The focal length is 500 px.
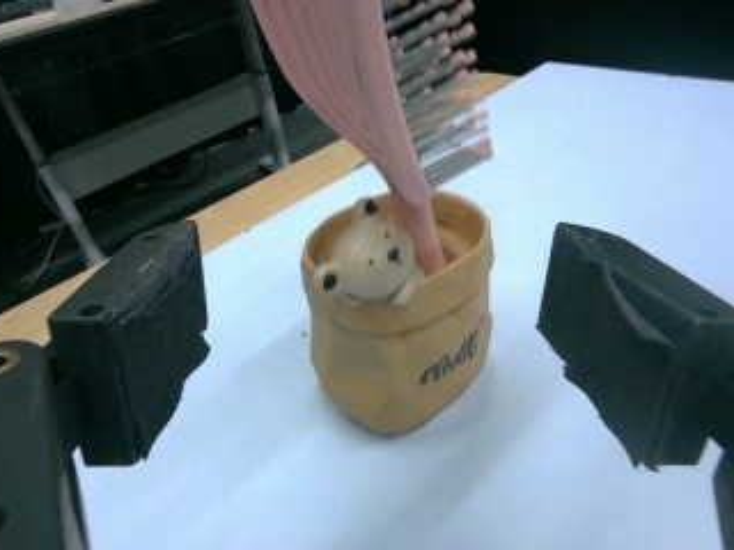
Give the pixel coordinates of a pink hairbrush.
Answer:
[361,79]

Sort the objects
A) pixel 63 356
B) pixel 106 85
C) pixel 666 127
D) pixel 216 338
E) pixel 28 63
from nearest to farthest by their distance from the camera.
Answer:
pixel 63 356
pixel 216 338
pixel 666 127
pixel 28 63
pixel 106 85

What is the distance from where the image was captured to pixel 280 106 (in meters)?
2.338

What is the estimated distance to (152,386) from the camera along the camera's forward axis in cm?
8.2

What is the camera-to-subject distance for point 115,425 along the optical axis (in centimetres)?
7.5

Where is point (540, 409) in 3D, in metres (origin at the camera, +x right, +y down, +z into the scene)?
(0.075, 0.059, 0.221)

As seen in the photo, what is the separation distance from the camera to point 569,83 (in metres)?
0.507

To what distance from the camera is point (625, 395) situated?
0.278ft

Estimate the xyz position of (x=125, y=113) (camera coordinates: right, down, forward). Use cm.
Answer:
(-77.2, -51.5, 154.2)

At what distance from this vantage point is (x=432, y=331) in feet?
0.618

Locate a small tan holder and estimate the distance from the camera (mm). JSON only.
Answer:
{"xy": [402, 333], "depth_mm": 183}

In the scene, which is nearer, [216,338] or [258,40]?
[216,338]

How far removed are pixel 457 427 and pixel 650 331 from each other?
0.150m

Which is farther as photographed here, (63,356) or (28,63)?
(28,63)

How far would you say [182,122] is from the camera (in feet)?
5.373

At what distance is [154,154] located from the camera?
5.302 ft

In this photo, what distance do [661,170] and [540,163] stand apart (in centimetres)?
8.1

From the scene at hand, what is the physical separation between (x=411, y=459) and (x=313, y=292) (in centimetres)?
8.3

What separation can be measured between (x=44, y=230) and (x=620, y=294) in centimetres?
215.5
